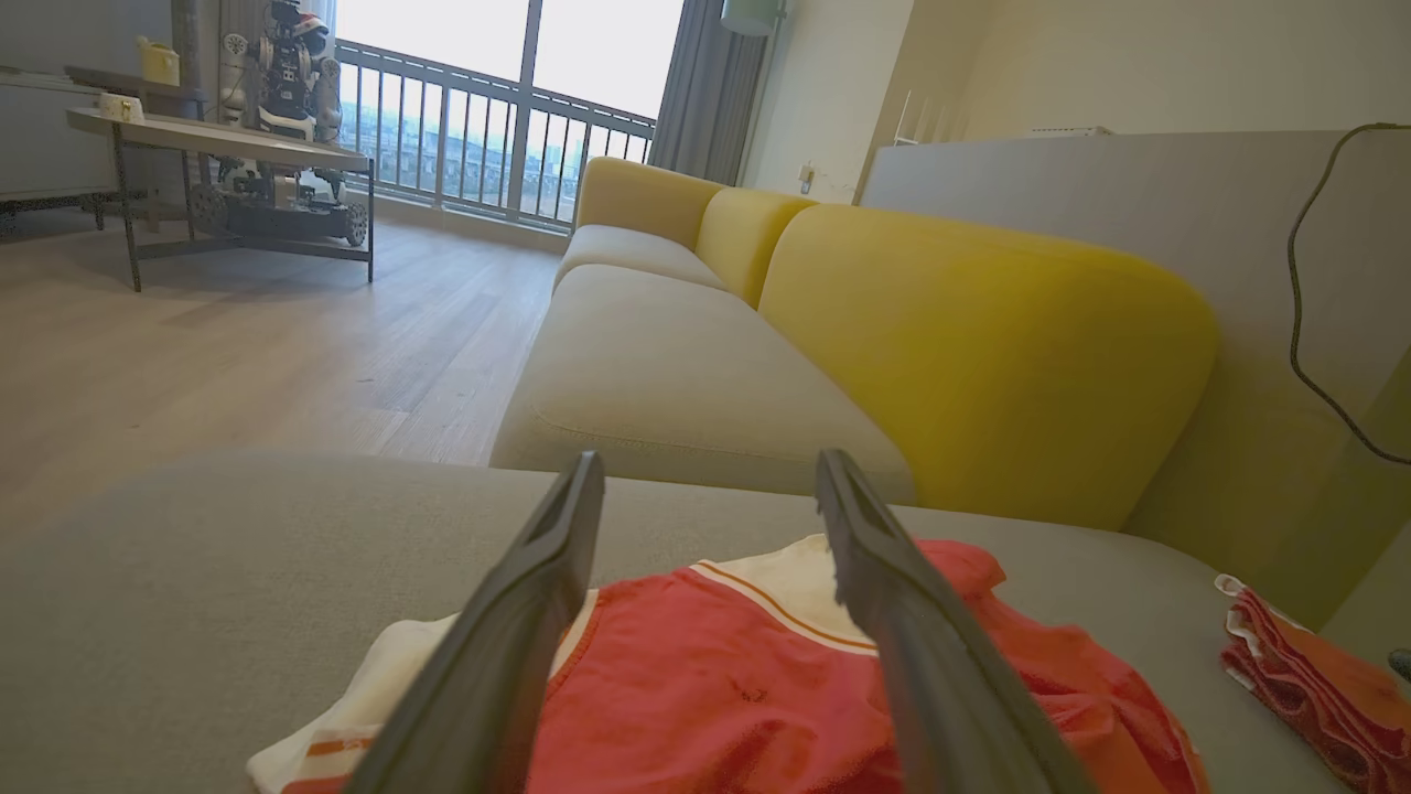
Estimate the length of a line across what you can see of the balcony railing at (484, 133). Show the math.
Actual size ≈ 70.5 cm
Endpoints: (465, 208), (498, 79)
Apparent size = √((498 − 465)² + (208 − 79)²) = 133 px
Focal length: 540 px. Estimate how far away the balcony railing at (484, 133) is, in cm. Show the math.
Distance from the camera = focal length × actual size / apparent size = 540 × 70.5 / 133 = 286.2 cm
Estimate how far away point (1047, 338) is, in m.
0.618
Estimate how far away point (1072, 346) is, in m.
0.613
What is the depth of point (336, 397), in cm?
113.0
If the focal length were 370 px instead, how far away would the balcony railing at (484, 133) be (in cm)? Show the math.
Distance from the camera = focal length × actual size / apparent size = 370 × 70.5 / 133 = 196.1 cm
